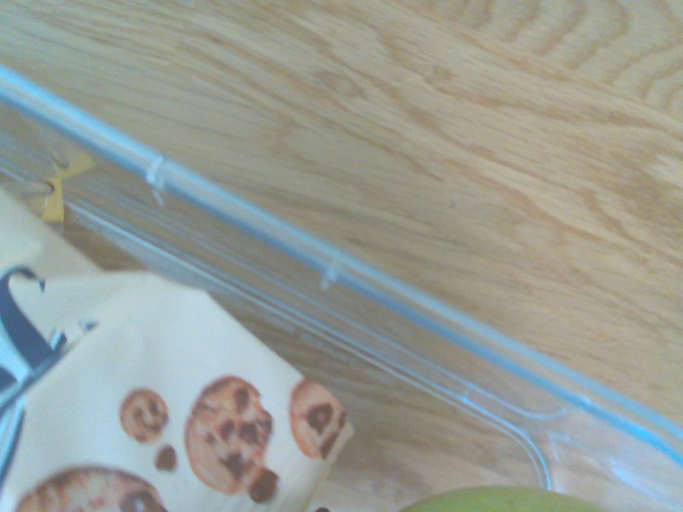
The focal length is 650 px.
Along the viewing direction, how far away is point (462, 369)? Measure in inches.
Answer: 12.8 in
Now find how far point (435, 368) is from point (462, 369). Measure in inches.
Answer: 0.5 in
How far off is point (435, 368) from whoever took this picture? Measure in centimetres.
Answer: 32.4 cm
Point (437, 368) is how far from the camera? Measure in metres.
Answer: 0.324 m
